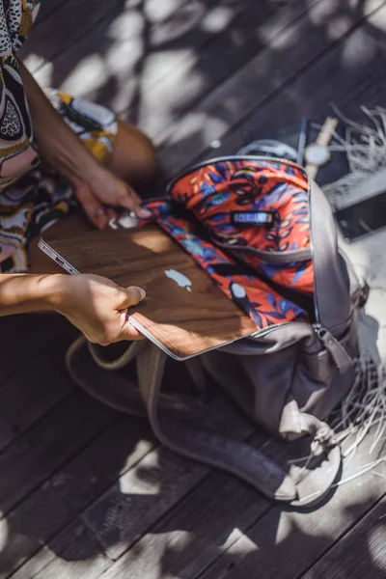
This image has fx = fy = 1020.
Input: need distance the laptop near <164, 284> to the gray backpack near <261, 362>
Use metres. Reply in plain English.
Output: I'd say 0.17 m.
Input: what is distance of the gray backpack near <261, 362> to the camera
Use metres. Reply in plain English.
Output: 1.22 m or so.
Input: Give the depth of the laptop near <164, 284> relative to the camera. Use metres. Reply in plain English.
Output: The depth is 1.14 m.
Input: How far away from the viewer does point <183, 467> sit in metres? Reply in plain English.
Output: It's 1.31 m away.
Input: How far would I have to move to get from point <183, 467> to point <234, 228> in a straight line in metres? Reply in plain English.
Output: They're about 0.32 m apart.
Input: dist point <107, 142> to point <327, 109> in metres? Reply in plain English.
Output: Straight line: 0.32 m.
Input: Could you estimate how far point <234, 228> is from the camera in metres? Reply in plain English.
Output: 1.26 m.
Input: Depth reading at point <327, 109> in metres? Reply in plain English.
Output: Its depth is about 1.44 m.
